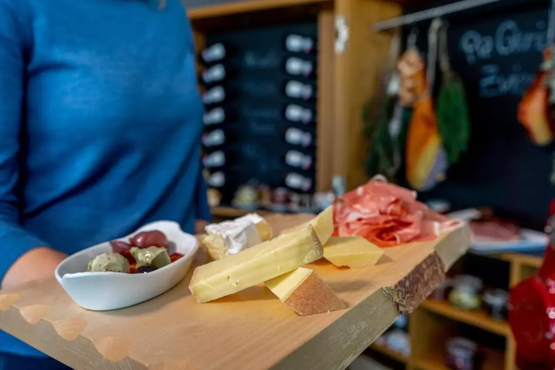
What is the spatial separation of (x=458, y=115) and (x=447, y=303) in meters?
0.51

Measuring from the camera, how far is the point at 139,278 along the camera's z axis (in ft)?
1.21

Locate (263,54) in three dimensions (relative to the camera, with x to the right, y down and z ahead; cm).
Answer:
(-5, -47, 163)

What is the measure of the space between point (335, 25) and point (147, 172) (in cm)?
95

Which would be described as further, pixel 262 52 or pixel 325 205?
pixel 262 52

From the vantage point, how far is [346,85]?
1.36 meters

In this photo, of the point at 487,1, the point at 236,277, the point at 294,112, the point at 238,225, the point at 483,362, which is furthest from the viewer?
the point at 294,112

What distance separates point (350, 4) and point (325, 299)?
3.82 ft

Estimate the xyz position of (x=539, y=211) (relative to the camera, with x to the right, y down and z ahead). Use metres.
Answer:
(0.70, 0.07, 1.21)

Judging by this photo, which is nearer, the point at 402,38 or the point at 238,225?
the point at 238,225

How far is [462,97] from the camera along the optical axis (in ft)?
3.96

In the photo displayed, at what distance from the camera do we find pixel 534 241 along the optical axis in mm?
1112

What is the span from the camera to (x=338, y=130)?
1.39 meters

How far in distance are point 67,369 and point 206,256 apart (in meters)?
0.19

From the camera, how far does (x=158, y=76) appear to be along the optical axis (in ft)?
2.05

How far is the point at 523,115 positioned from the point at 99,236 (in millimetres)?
983

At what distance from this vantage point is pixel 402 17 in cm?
138

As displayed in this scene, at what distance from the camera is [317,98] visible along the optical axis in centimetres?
151

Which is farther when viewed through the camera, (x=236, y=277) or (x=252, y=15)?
(x=252, y=15)

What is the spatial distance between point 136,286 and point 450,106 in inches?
41.7

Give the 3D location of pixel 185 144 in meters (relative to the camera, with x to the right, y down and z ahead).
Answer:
(-0.14, -0.06, 0.67)

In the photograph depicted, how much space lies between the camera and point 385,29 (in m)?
1.43

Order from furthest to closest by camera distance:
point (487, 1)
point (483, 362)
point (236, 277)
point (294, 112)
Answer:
point (294, 112) → point (483, 362) → point (487, 1) → point (236, 277)
